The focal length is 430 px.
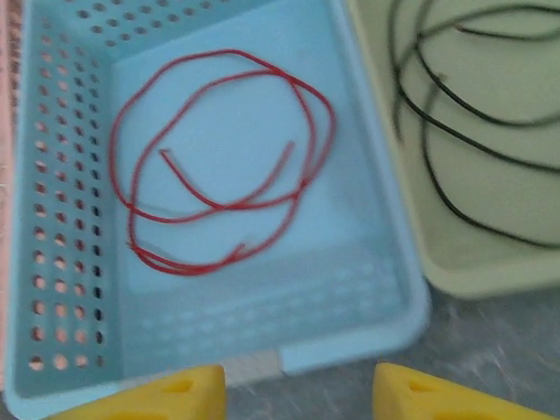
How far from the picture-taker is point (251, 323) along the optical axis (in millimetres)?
272

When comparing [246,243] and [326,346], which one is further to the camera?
[246,243]

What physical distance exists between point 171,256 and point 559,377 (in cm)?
24.6

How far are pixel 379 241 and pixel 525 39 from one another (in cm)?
16.4

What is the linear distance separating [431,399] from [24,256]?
0.243 metres

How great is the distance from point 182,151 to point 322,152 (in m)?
0.110

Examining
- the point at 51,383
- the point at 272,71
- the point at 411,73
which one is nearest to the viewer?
the point at 51,383

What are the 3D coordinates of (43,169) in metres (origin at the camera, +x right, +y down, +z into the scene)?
(-0.151, -0.026, 0.281)

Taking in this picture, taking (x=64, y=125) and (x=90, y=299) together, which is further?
(x=64, y=125)

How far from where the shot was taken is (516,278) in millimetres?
163

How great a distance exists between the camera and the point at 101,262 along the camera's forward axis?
301 mm

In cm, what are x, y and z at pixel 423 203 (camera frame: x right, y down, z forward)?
(8.9, -0.4, 26.3)

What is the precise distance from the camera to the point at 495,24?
11.25 inches

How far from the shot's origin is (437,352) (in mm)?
237

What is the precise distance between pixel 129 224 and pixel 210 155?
0.254 ft

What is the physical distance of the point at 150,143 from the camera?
13.21 inches

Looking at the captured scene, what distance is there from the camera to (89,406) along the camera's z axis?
71mm

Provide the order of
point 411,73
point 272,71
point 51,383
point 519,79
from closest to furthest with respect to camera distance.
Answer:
point 51,383 < point 519,79 < point 411,73 < point 272,71

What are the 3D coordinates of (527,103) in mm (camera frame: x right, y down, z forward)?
(155, -67, 263)

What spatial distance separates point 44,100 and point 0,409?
0.221 m

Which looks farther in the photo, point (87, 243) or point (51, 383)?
point (87, 243)

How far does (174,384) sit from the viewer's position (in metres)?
0.079

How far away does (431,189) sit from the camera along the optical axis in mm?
264
